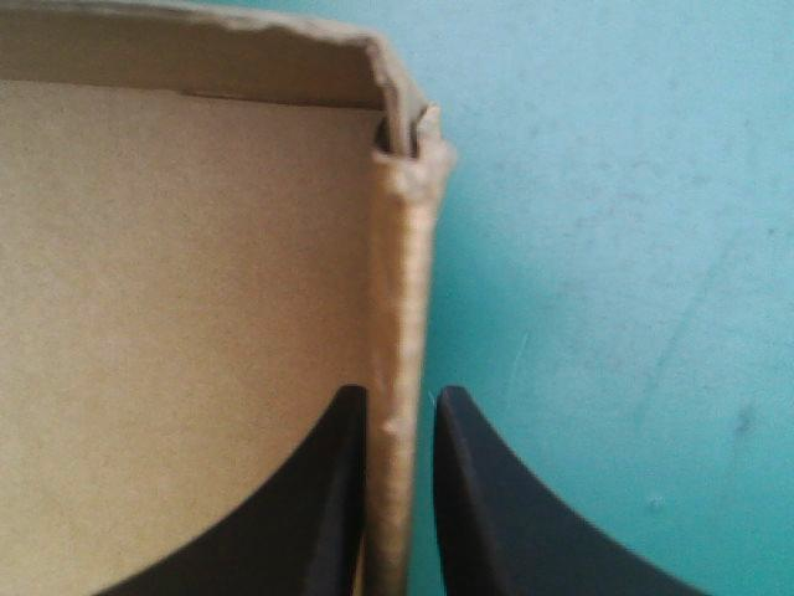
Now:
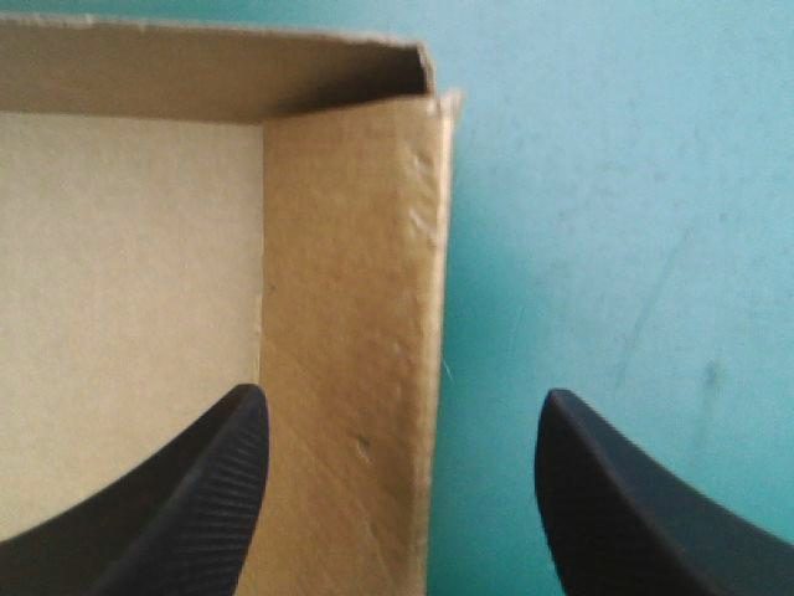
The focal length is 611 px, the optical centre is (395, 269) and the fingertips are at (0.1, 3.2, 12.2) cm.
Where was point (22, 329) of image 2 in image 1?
out of view
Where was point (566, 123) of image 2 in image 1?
[592, 107]
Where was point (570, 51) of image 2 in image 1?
[602, 14]
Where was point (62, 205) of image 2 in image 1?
out of view
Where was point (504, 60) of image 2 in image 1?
[522, 22]
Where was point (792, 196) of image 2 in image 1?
out of view
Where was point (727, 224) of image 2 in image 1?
[776, 240]
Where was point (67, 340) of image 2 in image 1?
out of view
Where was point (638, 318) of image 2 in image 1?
[663, 351]
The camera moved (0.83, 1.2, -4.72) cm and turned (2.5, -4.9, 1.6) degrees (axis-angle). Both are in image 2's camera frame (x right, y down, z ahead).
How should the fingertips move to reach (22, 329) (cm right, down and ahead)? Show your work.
In image 1: out of view, so can't triangulate
Estimated depth ≈ 23.7 cm
Right of the camera ≈ -14.3 cm
Down from the camera ≈ 2.3 cm
From the fingertips = (right, down, depth) − fingertips = (-14.3, 2.3, 23.7) − (0.1, 3.2, 12.2) = (-14.4, -0.9, 11.5) cm
Between the fingers? no
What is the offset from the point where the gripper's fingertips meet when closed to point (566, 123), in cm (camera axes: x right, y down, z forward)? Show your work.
In image 1: (592, 107)
Lens distortion: small
Corrected for the turn = (592, 107) rotated by (-2.5, 4.9, -1.6) degrees = (645, 124)
Disparity in x = 645 − 566 = 79 px
Pixels from centre = 645 − 395 = 250 px
Depth = (focal length × move right − pixels from centre × move ahead) ÷ disparity = (611 × 0.83 − 250 × (-4.72)) ÷ 79 = (507.13 − (-1180)) ÷ 79 = 1687.13 ÷ 79 = 21.4 cm
Right of the camera = (x − centre x) × depth ÷ focal length = (566 − 395) × 21.4 ÷ 611 = 6.0 cm
Down from the camera = (y − centre y) × depth ÷ focal length = (123 − 269) × 21.4 ÷ 611 = -5.1 cm
From the fingertips = (right, down, depth) − fingertips = (6.0, -5.1, 21.4) − (0.1, 3.2, 12.2) = (5.9, -8.3, 9.2) cm
Between the fingers? no
